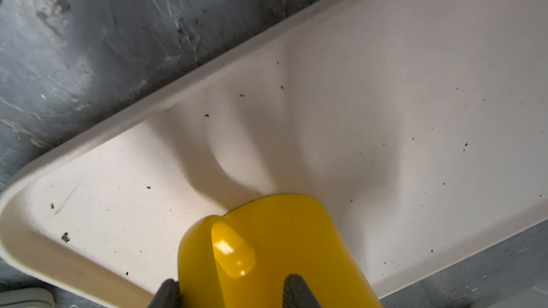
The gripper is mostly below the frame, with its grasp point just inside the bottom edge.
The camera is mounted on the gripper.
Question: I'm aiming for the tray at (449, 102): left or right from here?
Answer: right

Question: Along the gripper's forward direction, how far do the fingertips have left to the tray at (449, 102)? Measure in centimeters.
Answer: 6.7 centimeters

